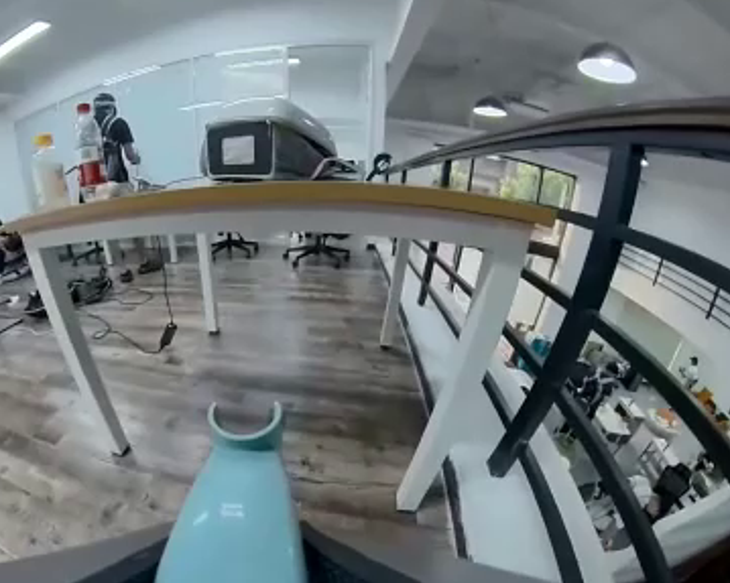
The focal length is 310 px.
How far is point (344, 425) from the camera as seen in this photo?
1.028 metres

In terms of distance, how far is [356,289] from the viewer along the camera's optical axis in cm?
245.2

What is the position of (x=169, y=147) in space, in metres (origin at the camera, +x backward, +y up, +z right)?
(-3.405, 2.011, -2.299)

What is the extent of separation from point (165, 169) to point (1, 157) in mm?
3260

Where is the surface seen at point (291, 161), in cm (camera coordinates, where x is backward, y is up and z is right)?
(-85.7, 37.1, -18.5)

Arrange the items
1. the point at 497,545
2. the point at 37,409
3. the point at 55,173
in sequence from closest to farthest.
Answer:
the point at 55,173, the point at 497,545, the point at 37,409

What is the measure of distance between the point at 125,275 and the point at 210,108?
7.760 feet

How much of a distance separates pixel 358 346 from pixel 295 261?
1.703 m

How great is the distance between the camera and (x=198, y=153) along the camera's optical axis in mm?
3478

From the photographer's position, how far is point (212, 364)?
1249mm

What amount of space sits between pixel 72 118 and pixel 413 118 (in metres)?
5.812

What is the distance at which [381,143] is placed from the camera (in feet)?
11.980

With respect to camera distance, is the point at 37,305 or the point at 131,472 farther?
the point at 37,305

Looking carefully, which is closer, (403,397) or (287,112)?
(287,112)

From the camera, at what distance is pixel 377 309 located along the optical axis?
2.098m

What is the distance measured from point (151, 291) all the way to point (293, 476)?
205.9 centimetres

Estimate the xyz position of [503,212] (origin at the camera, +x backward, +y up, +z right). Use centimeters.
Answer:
(-45.6, 11.4, 19.5)

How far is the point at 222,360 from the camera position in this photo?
4.268ft

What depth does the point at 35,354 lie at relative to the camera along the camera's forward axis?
105.9 centimetres

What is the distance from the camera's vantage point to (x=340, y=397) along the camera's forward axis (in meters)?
1.180

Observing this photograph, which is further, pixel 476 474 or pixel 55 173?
pixel 476 474

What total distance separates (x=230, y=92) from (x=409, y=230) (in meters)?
4.024

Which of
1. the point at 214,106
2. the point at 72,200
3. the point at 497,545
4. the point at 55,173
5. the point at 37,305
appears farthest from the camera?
the point at 214,106
